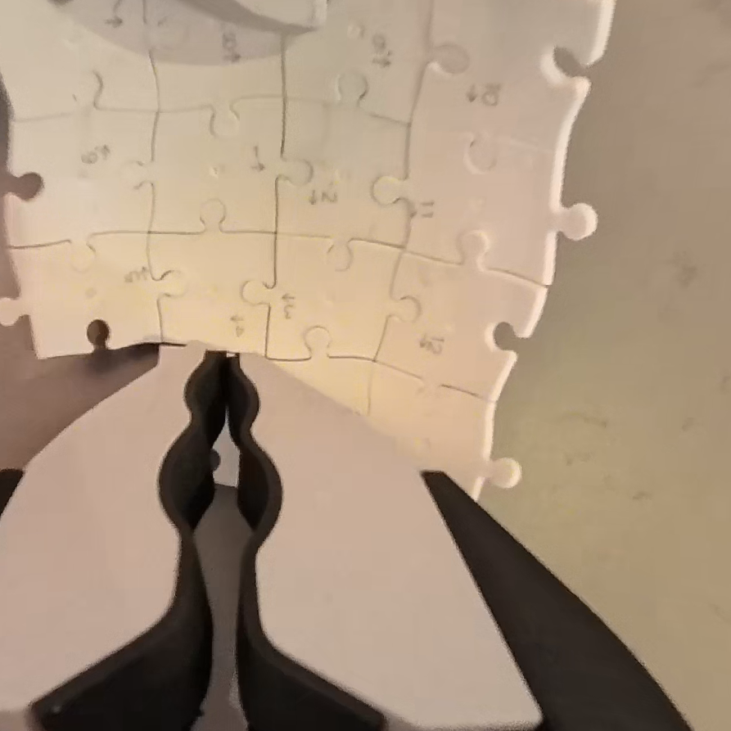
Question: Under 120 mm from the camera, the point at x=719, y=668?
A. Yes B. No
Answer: B. No

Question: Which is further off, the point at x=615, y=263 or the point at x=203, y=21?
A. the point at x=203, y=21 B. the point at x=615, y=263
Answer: B. the point at x=615, y=263

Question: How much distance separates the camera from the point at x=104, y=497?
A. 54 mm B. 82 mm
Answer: B. 82 mm

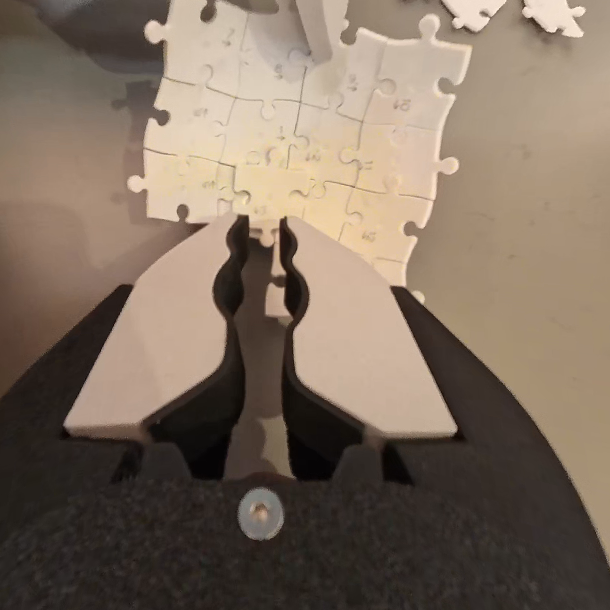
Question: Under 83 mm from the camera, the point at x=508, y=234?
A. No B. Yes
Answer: A. No

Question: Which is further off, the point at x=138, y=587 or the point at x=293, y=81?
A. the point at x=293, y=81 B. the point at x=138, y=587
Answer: A. the point at x=293, y=81

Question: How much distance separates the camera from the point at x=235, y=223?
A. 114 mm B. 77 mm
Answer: A. 114 mm

